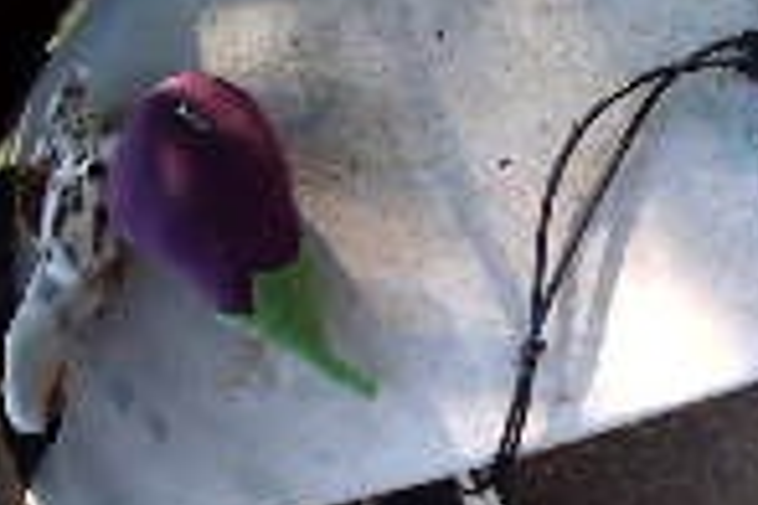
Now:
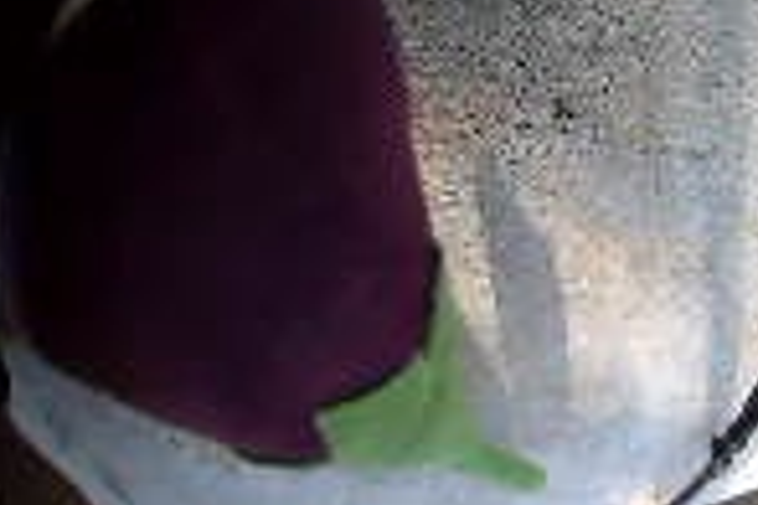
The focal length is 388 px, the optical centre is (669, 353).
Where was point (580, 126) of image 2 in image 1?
[363, 169]
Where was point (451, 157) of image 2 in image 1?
[313, 200]
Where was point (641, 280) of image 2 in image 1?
[420, 241]
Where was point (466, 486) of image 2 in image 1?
[358, 399]
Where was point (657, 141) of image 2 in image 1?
[403, 163]
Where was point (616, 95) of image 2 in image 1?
[376, 148]
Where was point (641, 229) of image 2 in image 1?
[409, 211]
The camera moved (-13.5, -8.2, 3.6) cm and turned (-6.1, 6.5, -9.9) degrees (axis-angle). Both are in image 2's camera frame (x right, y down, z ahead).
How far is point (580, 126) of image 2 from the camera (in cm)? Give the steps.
In image 1: (363, 169)
Lens distortion: too large to triangulate
Depth by eye ~ 9.2 cm
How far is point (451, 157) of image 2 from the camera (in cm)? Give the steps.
In image 1: (313, 200)
Lens distortion: too large to triangulate
Depth by eye ~ 8.2 cm
